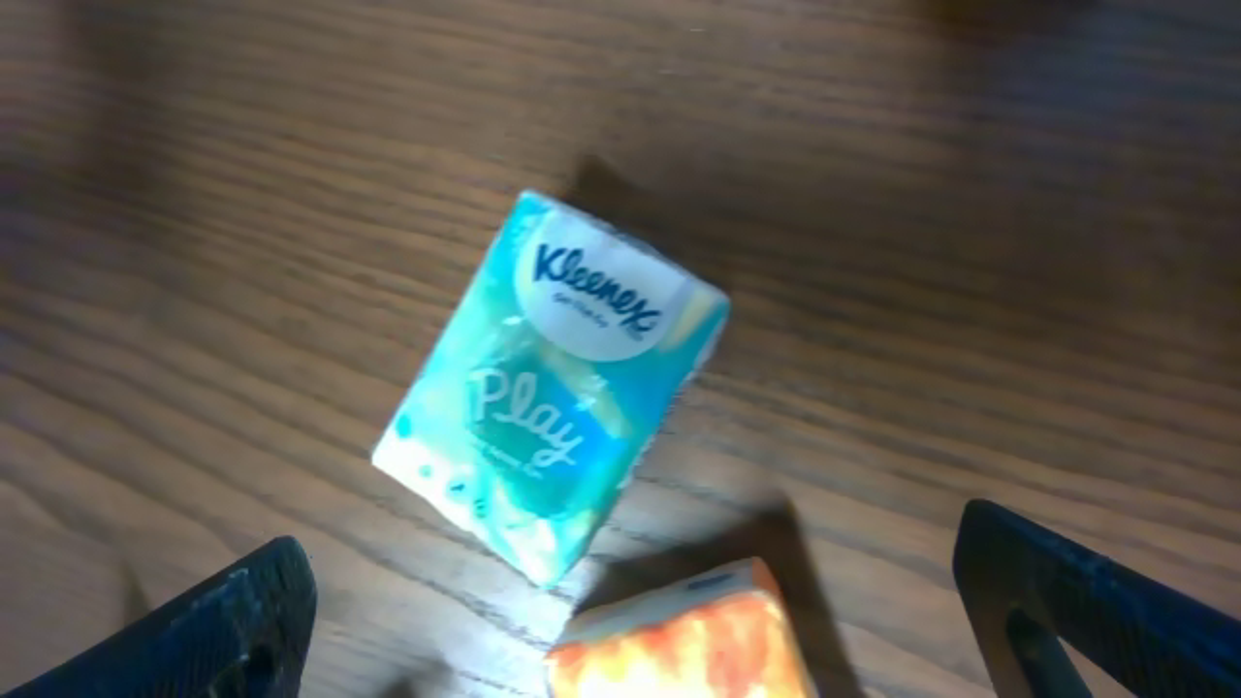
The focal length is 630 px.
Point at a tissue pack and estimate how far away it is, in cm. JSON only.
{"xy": [555, 406], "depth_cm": 13.2}
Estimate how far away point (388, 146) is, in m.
0.173
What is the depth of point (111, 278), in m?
0.189
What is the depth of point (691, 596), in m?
0.140
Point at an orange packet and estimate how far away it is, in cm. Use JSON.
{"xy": [689, 631], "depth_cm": 12.8}
